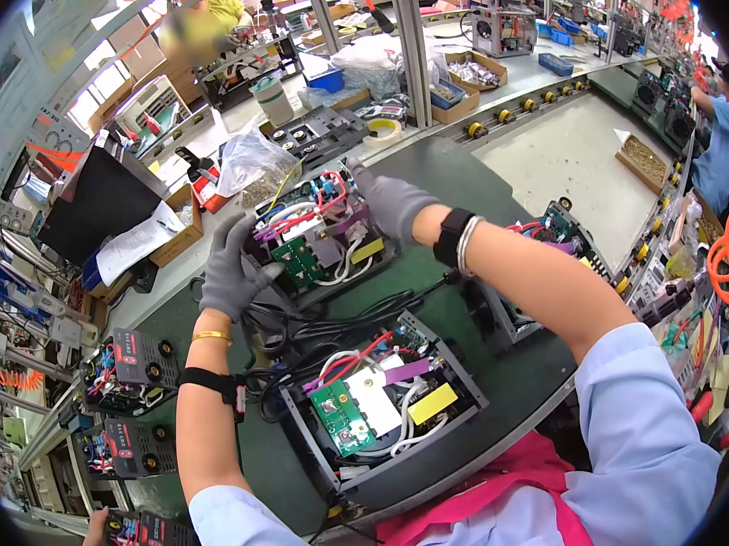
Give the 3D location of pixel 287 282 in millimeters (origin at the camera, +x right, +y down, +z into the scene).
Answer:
(-116, 14, 412)

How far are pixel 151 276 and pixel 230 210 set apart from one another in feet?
1.01

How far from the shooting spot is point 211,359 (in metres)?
0.28

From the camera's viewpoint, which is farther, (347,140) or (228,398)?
(347,140)

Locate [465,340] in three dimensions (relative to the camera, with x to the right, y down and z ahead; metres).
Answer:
(0.161, 0.108, 0.416)

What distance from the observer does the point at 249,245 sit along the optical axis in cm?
35.5

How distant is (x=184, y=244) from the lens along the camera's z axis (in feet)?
2.08

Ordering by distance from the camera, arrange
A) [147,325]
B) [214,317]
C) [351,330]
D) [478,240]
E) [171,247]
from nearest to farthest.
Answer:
[478,240], [214,317], [351,330], [147,325], [171,247]

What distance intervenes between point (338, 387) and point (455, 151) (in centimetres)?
54.9

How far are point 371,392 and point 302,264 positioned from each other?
0.20 metres

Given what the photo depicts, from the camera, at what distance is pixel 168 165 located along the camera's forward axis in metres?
1.09

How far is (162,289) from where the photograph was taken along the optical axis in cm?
59.1

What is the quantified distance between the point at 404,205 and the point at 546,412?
1.306 feet

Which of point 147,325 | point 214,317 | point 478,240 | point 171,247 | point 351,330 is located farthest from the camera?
point 171,247

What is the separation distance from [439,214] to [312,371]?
0.32 m

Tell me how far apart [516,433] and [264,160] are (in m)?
0.76

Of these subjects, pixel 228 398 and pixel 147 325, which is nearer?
pixel 228 398

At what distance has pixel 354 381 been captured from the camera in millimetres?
332

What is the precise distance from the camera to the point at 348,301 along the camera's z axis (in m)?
0.48

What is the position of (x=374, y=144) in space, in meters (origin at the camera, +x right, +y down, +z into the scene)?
(0.026, -0.316, 0.641)

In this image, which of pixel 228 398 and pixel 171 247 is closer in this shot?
pixel 228 398

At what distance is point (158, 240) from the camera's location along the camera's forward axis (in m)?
0.61

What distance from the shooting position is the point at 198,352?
28.1cm
